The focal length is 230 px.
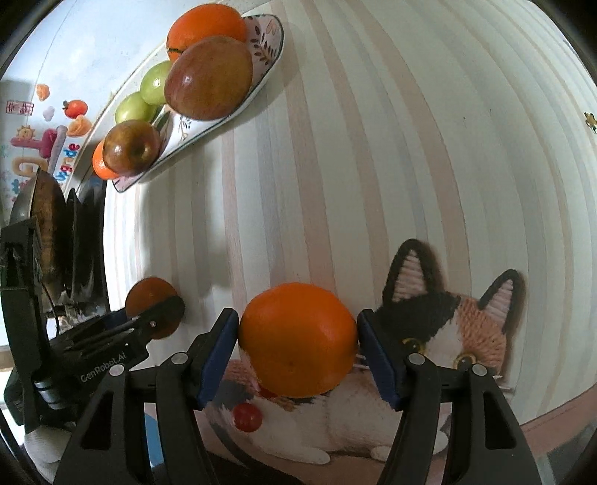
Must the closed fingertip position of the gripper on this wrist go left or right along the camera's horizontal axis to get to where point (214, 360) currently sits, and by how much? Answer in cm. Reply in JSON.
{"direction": "left", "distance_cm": 3.2}

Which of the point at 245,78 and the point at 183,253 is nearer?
the point at 245,78

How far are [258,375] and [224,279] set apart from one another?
8.7 cm

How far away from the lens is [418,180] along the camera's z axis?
0.367ft

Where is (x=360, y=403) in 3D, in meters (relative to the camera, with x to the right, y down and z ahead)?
(0.041, 0.100, 0.125)

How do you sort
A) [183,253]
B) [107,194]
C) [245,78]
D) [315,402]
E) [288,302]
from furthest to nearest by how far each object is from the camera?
1. [107,194]
2. [183,253]
3. [315,402]
4. [245,78]
5. [288,302]

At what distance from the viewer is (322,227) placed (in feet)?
0.445

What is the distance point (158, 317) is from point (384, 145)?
0.189m

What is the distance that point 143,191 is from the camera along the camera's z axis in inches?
8.83

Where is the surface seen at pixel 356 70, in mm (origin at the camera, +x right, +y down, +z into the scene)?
(42, -131, 122)

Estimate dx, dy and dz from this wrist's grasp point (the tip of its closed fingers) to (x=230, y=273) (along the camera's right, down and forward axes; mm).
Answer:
(-51, -22, 36)

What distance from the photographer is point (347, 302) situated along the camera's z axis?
0.130 m

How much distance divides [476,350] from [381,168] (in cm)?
12.4

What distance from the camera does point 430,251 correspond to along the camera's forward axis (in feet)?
0.363

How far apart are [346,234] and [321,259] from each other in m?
0.021

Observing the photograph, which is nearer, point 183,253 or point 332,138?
point 332,138

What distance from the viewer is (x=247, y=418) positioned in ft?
0.472

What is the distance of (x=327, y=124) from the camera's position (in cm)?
13.3

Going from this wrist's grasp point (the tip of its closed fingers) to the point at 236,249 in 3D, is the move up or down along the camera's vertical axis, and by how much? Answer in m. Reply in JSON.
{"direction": "up", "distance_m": 0.039}

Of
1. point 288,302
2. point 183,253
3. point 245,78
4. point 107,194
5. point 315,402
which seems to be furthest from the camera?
point 107,194

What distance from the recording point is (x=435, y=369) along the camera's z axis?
0.060m

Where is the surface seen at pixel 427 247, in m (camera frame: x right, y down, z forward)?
(0.070, -0.003, 0.111)

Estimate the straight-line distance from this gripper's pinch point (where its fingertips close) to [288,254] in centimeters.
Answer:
4.0

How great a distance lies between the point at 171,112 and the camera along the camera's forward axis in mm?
196

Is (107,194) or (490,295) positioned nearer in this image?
(490,295)

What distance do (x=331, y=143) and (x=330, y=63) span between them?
0.249 ft

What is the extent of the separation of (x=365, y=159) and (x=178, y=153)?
0.596ft
